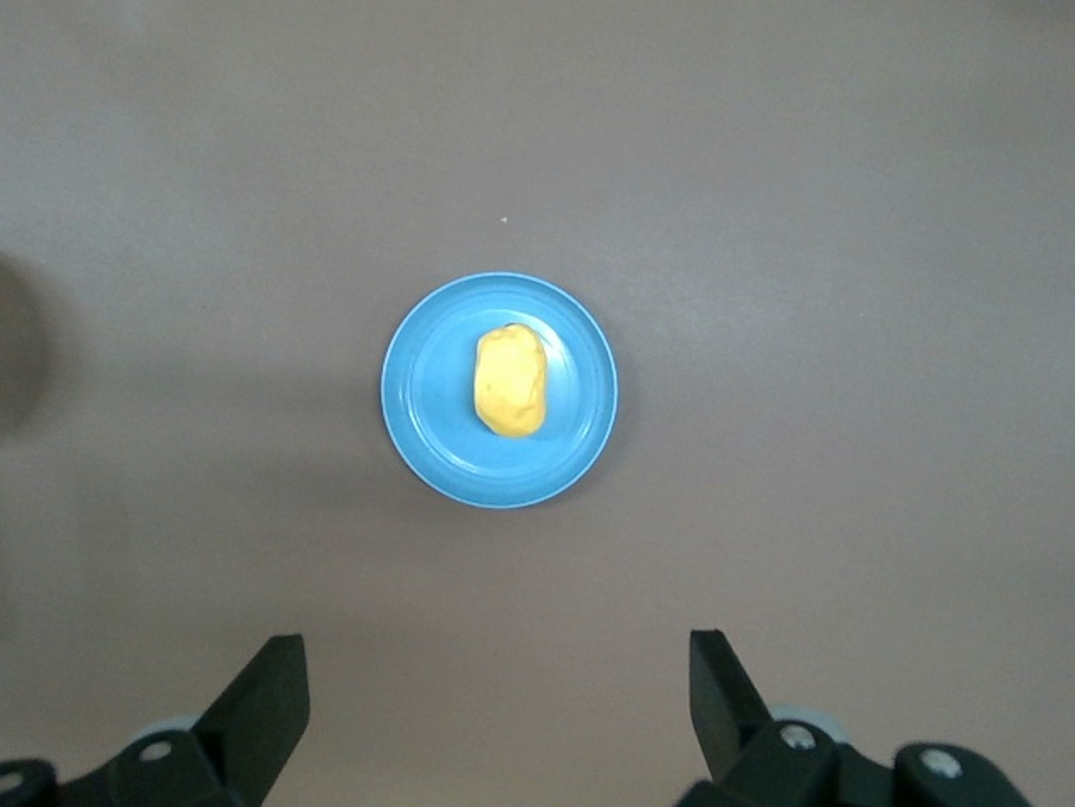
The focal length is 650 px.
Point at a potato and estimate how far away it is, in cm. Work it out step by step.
Location: (508, 380)
Edge pixels: (510, 325), (510, 437)
Size in pixels = 437 - 325 = 112 px
Actual size: about 9.0 cm
Depth = focal length * actual size / size in pixels = 650 * 9.0 / 112 = 52.2 cm
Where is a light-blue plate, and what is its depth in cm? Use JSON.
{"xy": [429, 454], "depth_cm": 55.6}
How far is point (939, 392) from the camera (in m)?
0.56
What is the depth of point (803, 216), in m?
0.54
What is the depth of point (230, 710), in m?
0.12
